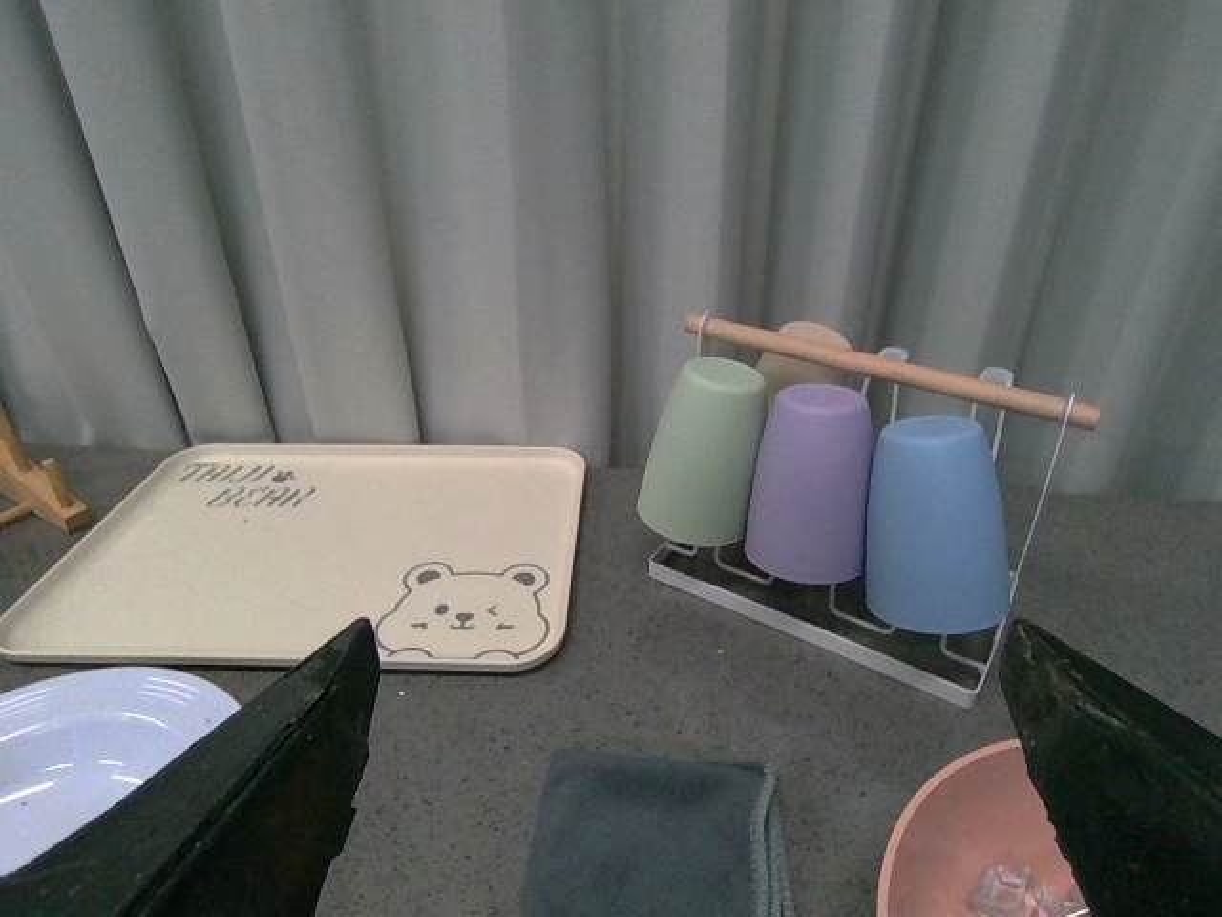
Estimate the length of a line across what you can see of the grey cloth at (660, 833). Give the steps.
Real span ≈ 11.9 cm
Endpoints: (535, 833), (781, 833)
Span in the image = 781 − 535 = 246 px
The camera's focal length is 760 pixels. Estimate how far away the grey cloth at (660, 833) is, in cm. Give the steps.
Depth = focal length × real span / span in the image = 760 × 11.9 / 246 = 36.8 cm
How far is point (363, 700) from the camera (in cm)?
9.5
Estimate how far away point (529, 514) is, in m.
0.616
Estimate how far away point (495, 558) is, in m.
0.569
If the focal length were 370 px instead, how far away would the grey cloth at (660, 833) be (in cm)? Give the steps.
Depth = focal length × real span / span in the image = 370 × 11.9 / 246 = 17.9 cm
